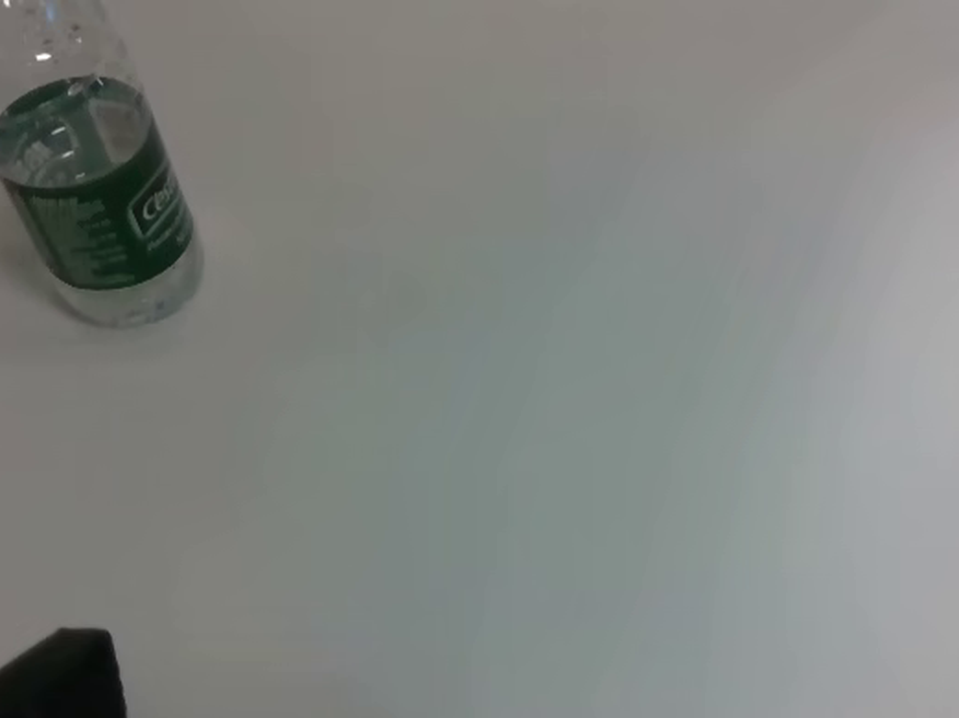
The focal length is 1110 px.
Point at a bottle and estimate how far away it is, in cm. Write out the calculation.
Position in the image: (50, 87)
Endpoints: (1, 184), (154, 119)
Size in the image = √((154 - 1)² + (184 - 119)²) = 166 px
True size ≈ 5.6 cm
Depth = focal length · true size / size in the image = 1110 · 5.6 / 166 = 37.4 cm
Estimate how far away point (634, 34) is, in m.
0.561
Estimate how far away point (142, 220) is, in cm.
41.0
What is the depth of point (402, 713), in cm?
35.1
